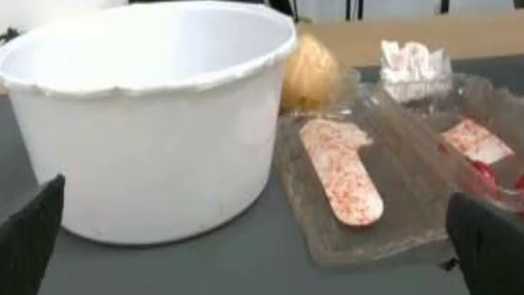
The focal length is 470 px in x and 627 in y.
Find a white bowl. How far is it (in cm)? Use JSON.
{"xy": [146, 102], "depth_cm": 27.4}
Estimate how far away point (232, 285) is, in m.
0.292
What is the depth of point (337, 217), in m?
0.332
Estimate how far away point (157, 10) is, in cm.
45.8
